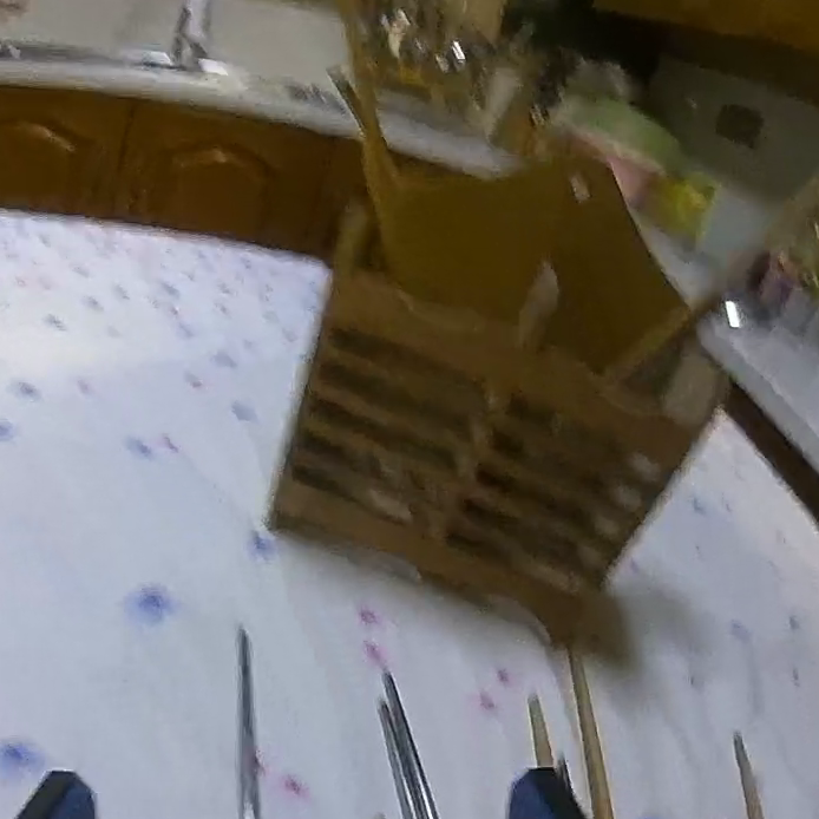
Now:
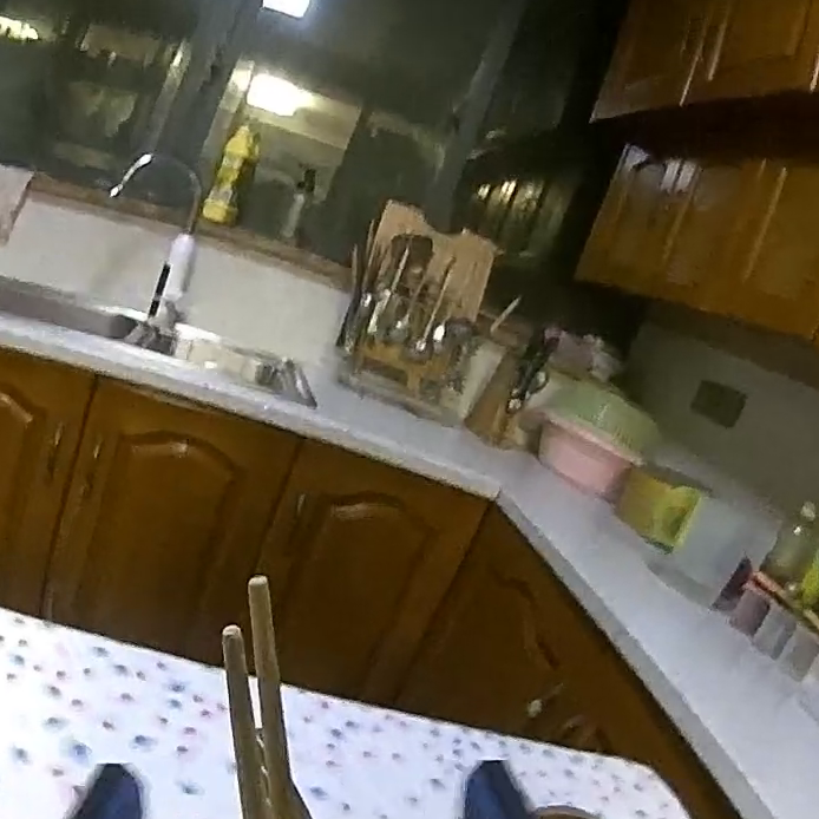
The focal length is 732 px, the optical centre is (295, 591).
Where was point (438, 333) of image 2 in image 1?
[458, 52]
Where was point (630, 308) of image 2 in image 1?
[647, 41]
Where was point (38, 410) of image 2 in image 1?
[79, 138]
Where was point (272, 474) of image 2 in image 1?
[308, 175]
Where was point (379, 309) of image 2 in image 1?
[399, 32]
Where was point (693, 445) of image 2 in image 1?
[715, 162]
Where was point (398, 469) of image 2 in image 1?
[429, 163]
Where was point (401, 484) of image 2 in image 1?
[433, 178]
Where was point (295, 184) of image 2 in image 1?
out of view
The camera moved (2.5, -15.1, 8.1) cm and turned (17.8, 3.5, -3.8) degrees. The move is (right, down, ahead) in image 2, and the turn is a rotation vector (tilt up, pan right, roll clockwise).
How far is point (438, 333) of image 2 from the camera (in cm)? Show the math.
Match in image 1: (458, 52)
Lens distortion: too large to triangulate
Estimated depth ≈ 143.0 cm
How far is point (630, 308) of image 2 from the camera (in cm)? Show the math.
Match in image 1: (647, 41)
Lens distortion: too large to triangulate
Estimated depth ≈ 178.0 cm
